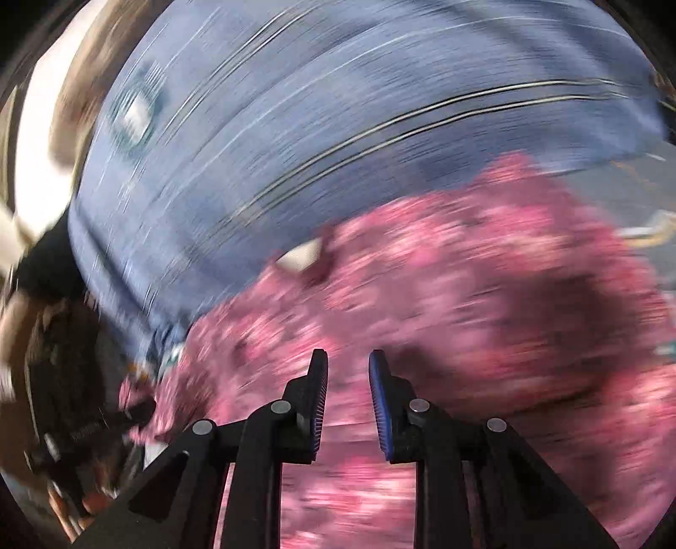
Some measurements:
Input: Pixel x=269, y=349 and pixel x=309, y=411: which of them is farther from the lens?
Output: pixel x=269, y=349
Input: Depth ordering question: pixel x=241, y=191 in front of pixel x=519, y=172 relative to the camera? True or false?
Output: false
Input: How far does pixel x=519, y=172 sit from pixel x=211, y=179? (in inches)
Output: 12.1
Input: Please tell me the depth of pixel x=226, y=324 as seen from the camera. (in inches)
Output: 11.3
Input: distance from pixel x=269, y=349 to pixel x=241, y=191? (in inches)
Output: 6.6
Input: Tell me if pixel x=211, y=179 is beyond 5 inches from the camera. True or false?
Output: true
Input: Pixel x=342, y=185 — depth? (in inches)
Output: 9.2
